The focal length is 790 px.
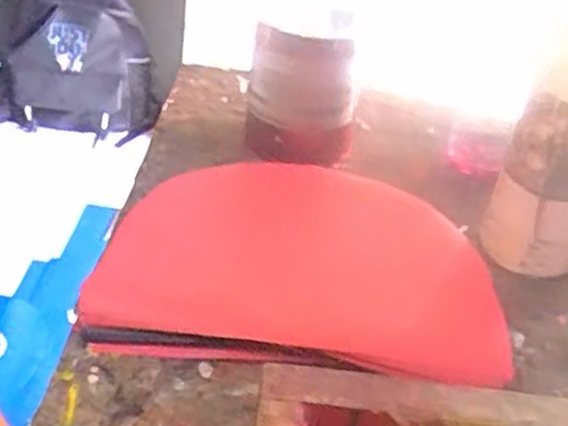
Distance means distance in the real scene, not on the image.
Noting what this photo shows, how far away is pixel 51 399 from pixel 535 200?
1.276 ft

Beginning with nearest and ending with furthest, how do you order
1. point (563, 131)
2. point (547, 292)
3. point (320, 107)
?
point (563, 131) < point (547, 292) < point (320, 107)

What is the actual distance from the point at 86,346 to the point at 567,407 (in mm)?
315

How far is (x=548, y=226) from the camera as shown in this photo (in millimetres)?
642

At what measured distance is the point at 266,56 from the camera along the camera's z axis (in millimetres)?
710

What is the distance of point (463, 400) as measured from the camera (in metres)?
0.489

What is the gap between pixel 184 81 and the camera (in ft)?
2.849

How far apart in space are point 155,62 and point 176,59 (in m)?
0.051

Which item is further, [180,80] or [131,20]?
[131,20]

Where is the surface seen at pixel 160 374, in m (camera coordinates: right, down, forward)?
(-0.084, 0.111, 0.537)

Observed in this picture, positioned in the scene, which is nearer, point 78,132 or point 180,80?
point 180,80

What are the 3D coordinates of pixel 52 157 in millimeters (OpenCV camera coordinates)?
(-541, -130, 1824)

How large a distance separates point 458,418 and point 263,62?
1.225ft

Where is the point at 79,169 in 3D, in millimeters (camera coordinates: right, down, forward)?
(-478, -102, 1830)

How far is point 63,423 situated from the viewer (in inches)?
19.28

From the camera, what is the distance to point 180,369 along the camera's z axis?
540 mm

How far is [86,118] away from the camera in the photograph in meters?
1.831

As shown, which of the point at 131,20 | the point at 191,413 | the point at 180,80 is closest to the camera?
the point at 191,413

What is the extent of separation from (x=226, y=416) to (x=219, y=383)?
2.8 centimetres

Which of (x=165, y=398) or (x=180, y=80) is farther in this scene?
(x=180, y=80)

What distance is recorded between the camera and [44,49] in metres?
1.684

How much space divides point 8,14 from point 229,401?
4.476 feet

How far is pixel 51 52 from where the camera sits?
1.679 meters
